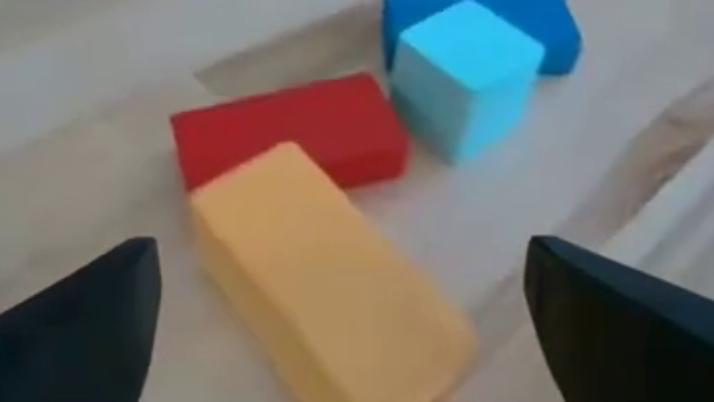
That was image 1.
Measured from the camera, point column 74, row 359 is seven centimetres away.
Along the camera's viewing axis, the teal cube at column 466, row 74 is seventeen centimetres out.
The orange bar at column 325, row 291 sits thirteen centimetres from the camera.
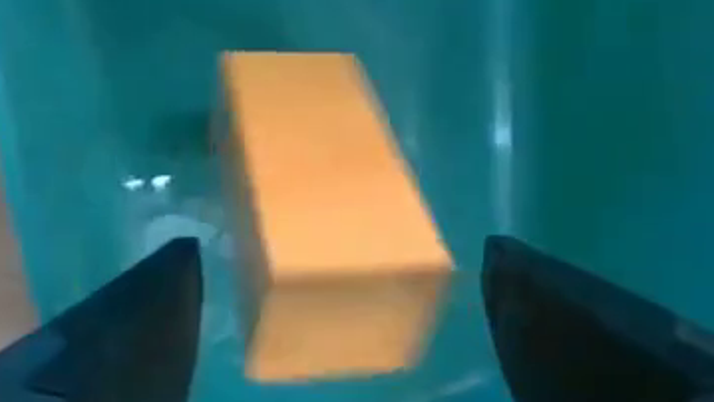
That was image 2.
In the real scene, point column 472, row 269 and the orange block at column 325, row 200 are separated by eleven centimetres, point to point.
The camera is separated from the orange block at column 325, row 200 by ten centimetres.
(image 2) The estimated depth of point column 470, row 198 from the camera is nineteen centimetres.
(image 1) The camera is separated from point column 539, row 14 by twenty-one centimetres.
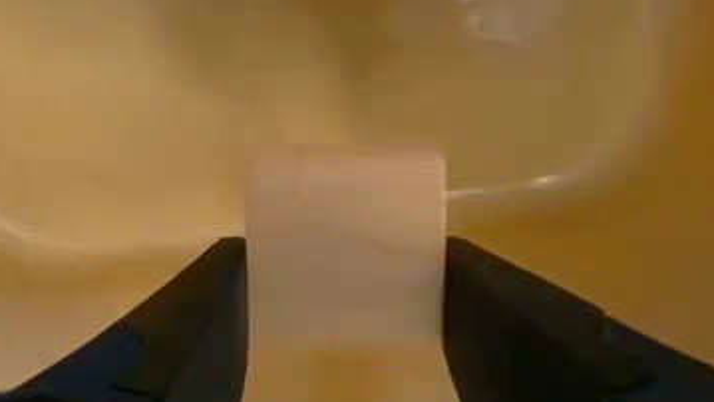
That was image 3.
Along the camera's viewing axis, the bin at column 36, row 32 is fourteen centimetres out.
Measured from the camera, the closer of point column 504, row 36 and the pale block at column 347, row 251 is the pale block at column 347, row 251.
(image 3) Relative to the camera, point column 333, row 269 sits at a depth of ten centimetres.
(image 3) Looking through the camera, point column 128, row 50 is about fourteen centimetres away.
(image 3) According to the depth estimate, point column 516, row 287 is nine centimetres from the camera.
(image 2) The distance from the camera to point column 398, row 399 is twenty centimetres.
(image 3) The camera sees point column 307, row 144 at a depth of sixteen centimetres.
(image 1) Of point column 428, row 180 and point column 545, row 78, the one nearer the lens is point column 428, row 180.
